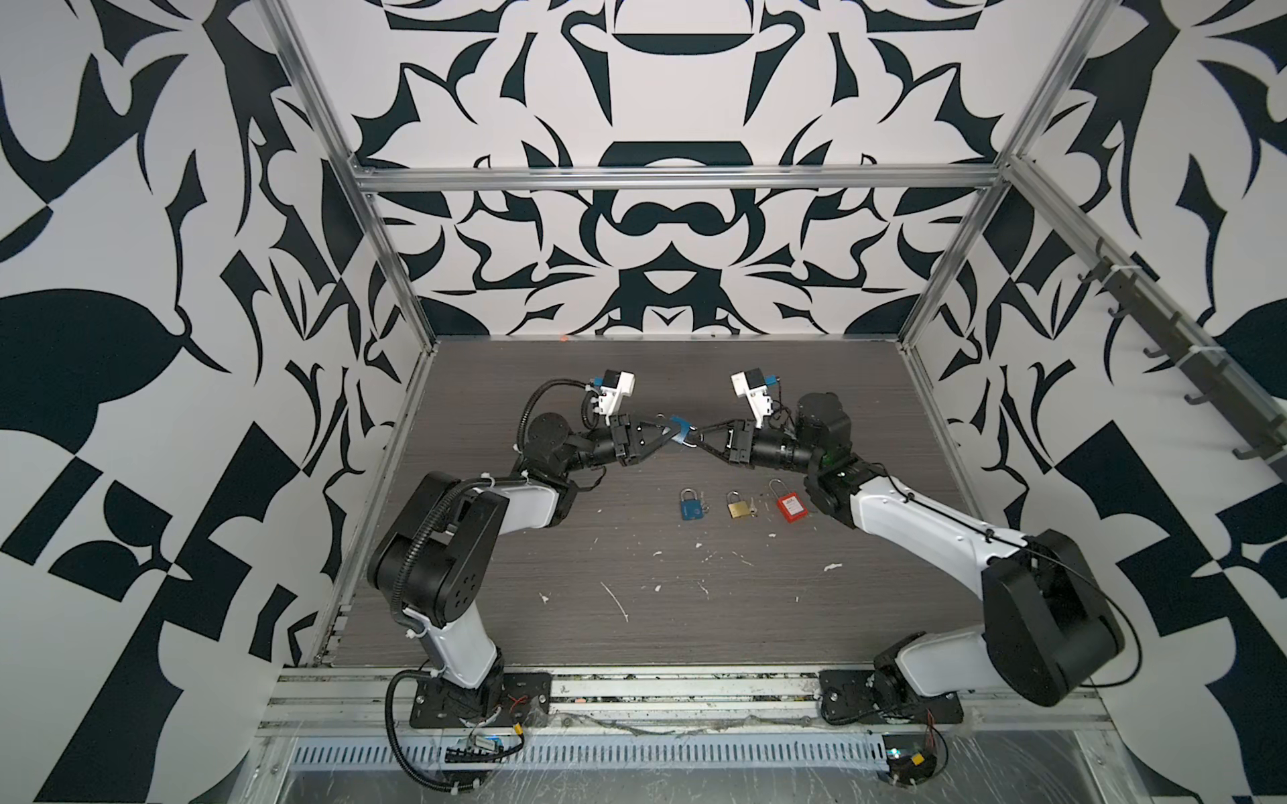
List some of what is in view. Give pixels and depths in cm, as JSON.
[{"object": "blue padlock", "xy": [692, 508], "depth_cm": 95.0}, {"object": "brass padlock", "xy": [737, 507], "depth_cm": 96.5}, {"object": "white cable duct", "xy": [801, 749], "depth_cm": 72.3}]
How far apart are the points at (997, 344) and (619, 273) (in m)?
0.780
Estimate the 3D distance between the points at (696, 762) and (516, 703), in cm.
26.7
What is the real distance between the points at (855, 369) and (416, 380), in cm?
105.9
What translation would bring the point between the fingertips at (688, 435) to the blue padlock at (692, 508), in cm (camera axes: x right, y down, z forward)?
2.3, 15.1, 17.3
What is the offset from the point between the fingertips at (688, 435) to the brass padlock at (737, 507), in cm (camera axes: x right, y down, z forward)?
11.0, 15.2, 18.8
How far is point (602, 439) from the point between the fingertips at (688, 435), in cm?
13.1
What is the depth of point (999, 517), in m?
0.972
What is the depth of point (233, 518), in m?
0.693
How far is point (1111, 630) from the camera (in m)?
0.449
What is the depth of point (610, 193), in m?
0.993
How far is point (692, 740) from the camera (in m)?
0.727
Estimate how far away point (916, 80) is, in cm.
84.0
